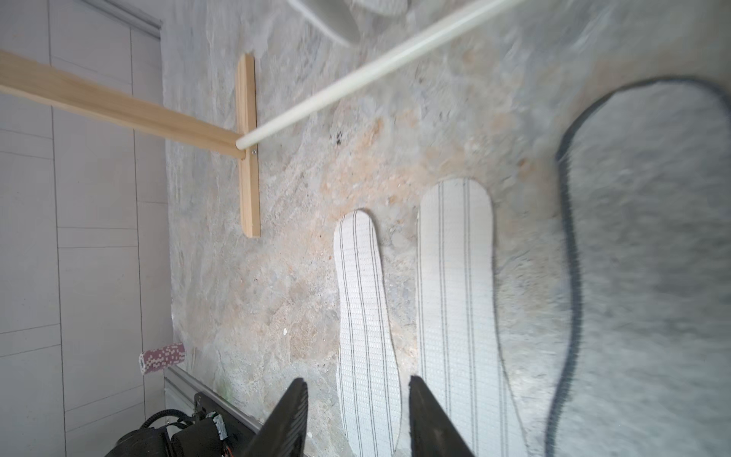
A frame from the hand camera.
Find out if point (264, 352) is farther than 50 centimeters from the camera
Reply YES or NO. NO.
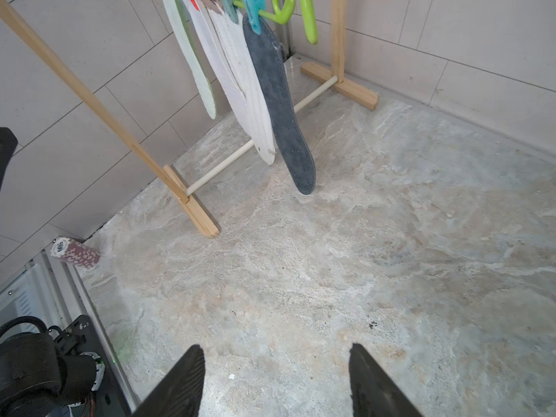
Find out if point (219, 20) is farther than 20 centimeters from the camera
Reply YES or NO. YES.
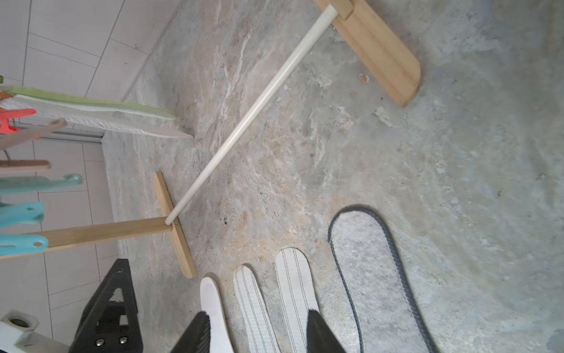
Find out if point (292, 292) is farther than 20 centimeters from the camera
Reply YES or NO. YES.
